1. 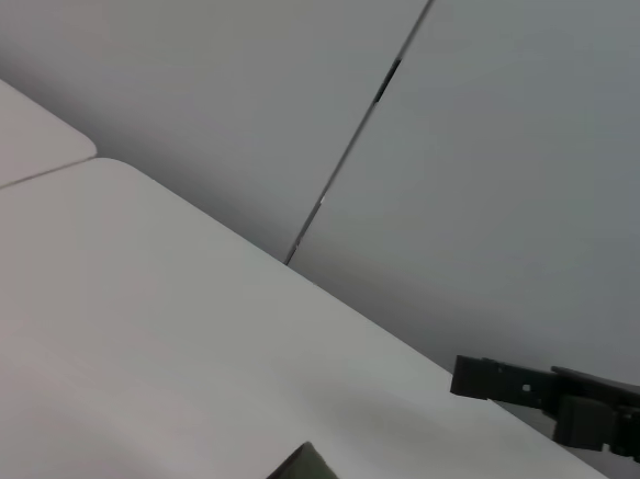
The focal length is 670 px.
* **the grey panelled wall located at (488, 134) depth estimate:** 57.1 cm
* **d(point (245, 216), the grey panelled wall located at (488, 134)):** 24.8 cm
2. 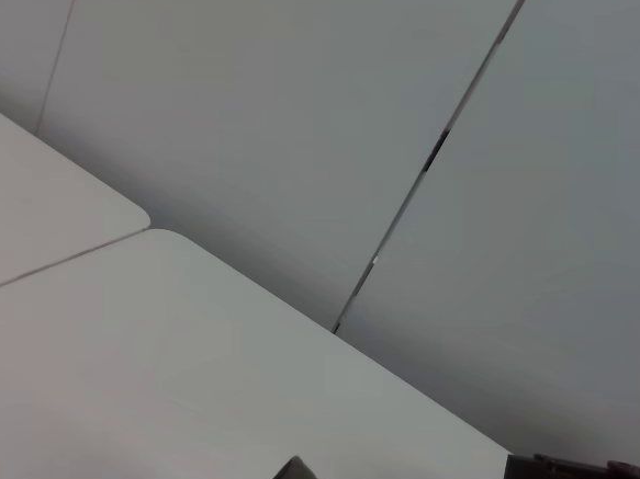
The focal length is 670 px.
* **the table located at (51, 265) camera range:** 52.7 cm
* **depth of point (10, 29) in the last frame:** 70.5 cm
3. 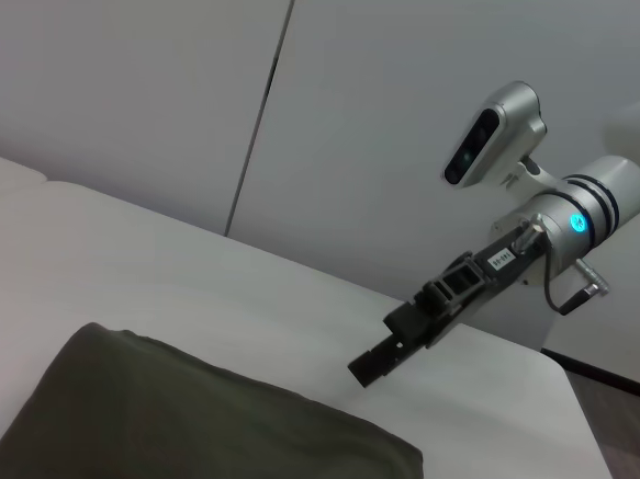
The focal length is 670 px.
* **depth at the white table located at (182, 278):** 60.6 cm
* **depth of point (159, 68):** 75.8 cm
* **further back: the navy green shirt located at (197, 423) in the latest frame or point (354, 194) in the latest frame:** point (354, 194) in the latest frame
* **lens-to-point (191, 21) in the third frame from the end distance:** 61.6 cm
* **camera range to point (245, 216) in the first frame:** 66.9 cm
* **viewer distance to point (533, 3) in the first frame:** 52.5 cm
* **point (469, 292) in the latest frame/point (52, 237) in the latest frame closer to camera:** point (469, 292) in the latest frame
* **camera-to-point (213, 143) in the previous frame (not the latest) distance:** 66.2 cm
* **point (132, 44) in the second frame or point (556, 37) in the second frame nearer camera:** point (556, 37) in the second frame
